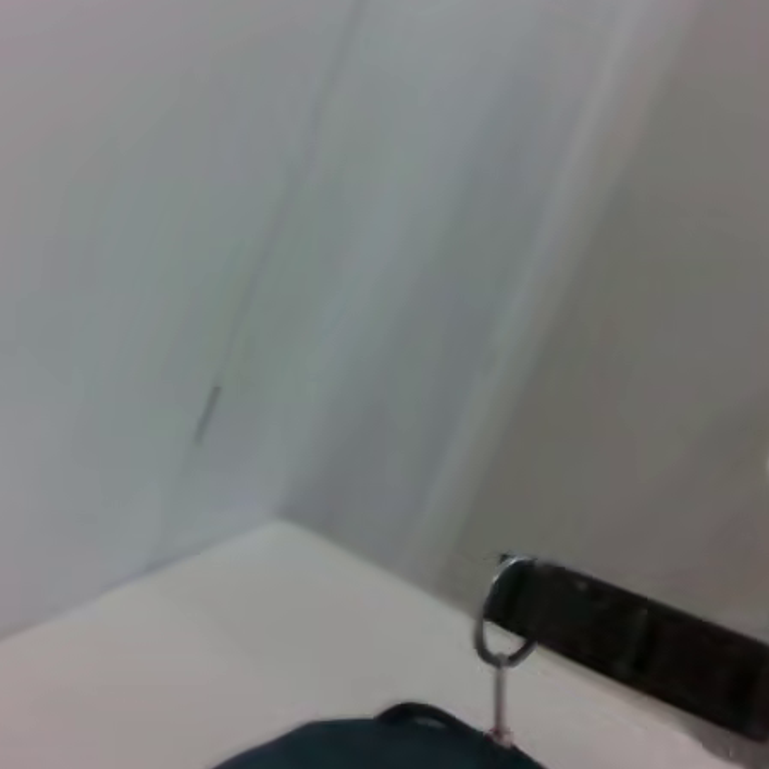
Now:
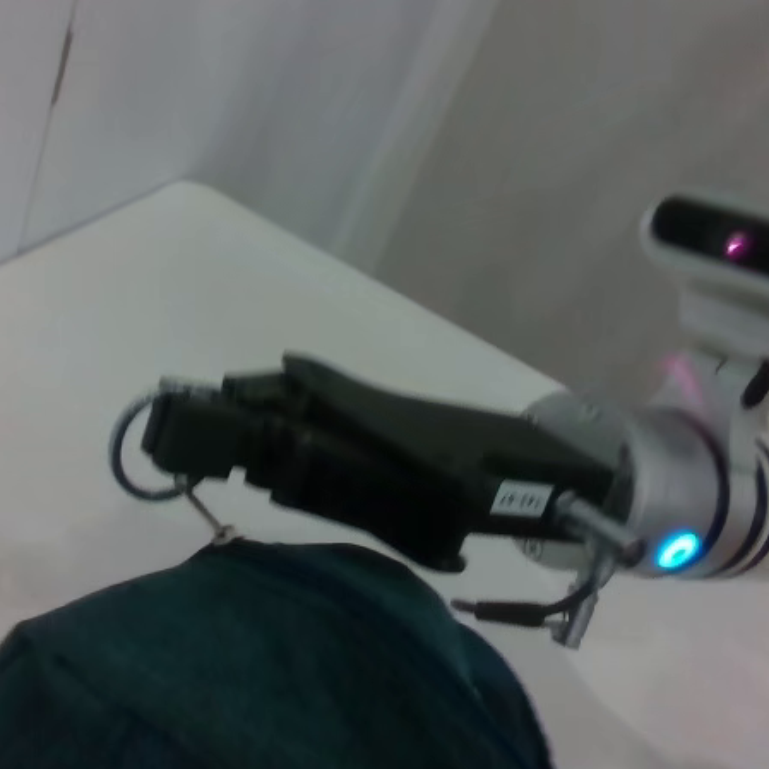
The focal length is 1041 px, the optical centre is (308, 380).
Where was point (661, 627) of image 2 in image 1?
out of view
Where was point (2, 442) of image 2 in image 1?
[162, 730]
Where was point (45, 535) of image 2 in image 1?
out of view
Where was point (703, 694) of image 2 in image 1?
out of view
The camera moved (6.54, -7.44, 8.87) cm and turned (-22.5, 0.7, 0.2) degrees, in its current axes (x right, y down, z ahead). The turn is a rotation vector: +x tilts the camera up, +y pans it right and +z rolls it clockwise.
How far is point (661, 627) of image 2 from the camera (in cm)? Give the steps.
Same point in image 1: out of view, so can't triangulate
Depth by eye: about 60.3 cm
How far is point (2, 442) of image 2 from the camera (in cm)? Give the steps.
Same point in image 1: (162, 730)
Lens distortion: small
Without the rotation = (162, 730) rotated by (22.5, -0.7, -0.2) degrees = (157, 309)
Shift in x = 157 - 2 = 155 px
Pixels from centre = 157 - 308 = -151 px
Depth = (focal length * move right - pixels from centre * move ahead) / shift = (1041 * 6.54 - (-151) * 8.87) / 155 = (6808.14 - (-1339.37)) / 155 = 8147.51 / 155 = 52.6 cm
